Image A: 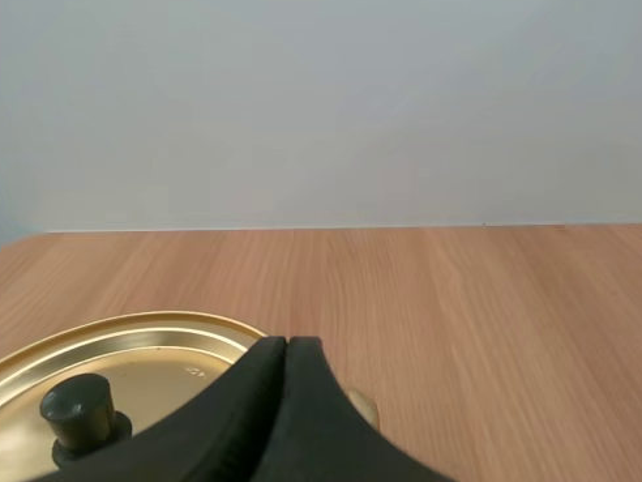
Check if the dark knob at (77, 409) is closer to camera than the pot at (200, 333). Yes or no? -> Yes.
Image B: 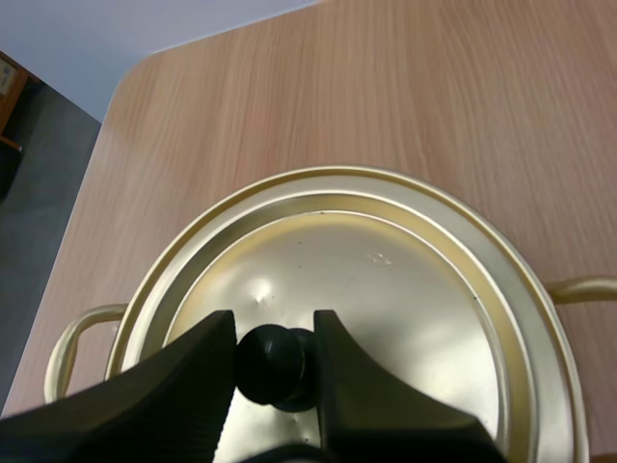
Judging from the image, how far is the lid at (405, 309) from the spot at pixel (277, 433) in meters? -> roughly 0.063 m
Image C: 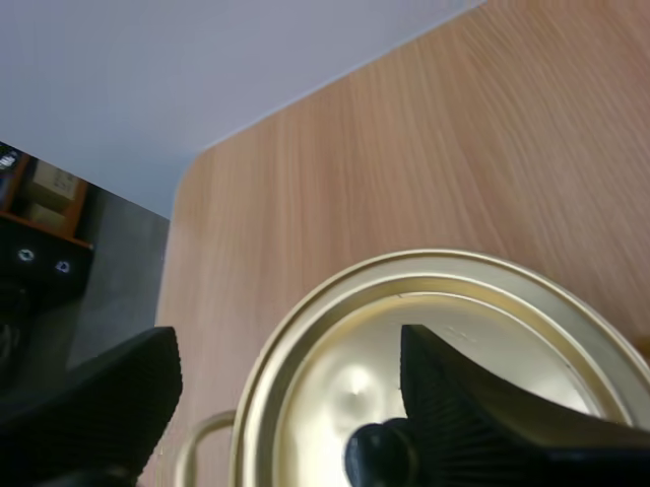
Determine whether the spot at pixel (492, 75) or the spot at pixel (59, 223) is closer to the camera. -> The spot at pixel (492, 75) is closer.
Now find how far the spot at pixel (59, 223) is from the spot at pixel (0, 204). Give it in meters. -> Approximately 0.266 m.
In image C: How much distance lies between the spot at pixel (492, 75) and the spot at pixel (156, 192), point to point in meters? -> approx 0.411 m
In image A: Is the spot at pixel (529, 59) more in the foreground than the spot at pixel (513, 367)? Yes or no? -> No.
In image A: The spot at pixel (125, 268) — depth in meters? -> 0.454 m, roughly.
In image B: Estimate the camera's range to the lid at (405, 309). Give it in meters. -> I'd estimate 0.136 m.
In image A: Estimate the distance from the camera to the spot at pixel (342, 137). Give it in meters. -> I'd say 0.457 m.
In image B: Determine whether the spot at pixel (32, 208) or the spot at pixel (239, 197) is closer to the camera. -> the spot at pixel (239, 197)
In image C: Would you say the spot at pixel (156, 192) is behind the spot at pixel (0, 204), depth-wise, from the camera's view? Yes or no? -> No.
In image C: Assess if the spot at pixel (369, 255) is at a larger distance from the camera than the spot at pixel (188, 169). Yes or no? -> No.
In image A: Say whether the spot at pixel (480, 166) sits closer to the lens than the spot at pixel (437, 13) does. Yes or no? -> No.
